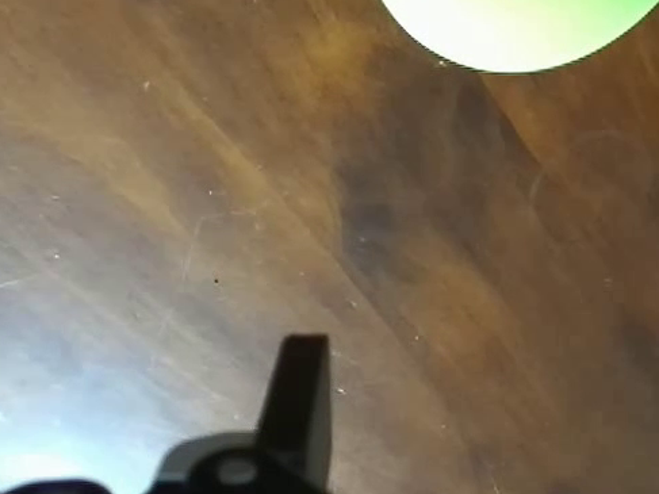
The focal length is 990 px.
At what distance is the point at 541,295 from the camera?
0.451m

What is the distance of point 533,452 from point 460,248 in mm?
148

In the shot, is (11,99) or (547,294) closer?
(11,99)

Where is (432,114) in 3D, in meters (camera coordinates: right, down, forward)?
(0.040, -0.051, 0.382)

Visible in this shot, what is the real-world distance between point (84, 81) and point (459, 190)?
0.153m

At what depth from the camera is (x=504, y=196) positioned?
0.414 m

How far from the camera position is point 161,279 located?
38.8 centimetres

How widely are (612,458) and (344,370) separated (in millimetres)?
186

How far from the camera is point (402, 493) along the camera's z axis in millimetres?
498

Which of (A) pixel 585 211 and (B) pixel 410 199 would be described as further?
(A) pixel 585 211

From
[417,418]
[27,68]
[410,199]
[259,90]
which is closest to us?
[27,68]

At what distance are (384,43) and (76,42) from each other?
10.6 centimetres

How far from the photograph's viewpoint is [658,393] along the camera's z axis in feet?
1.690

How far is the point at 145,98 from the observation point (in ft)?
1.136

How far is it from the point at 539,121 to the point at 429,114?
0.049m

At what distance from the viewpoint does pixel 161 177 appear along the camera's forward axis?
0.365 metres

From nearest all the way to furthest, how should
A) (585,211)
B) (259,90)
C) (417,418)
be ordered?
1. (259,90)
2. (585,211)
3. (417,418)

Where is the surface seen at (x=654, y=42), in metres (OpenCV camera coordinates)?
(0.132, -0.083, 0.393)

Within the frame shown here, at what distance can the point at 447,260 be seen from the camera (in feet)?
1.389

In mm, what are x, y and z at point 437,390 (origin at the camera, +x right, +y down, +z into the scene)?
(51, 68, 465)

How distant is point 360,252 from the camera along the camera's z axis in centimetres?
40.8

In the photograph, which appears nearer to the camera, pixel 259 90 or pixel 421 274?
pixel 259 90

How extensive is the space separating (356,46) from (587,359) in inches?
8.50
